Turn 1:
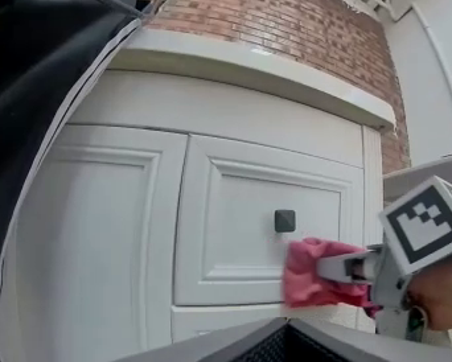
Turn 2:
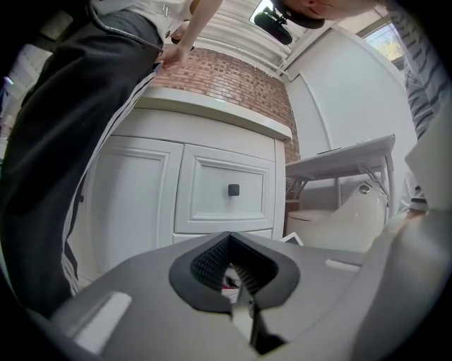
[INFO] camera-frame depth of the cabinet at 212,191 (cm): 28
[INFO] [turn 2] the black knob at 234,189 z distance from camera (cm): 27
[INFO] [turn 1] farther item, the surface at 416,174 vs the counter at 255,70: surface at 416,174
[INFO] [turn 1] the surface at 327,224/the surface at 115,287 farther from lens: surface at 327,224
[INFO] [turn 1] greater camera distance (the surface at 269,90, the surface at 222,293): surface at 269,90
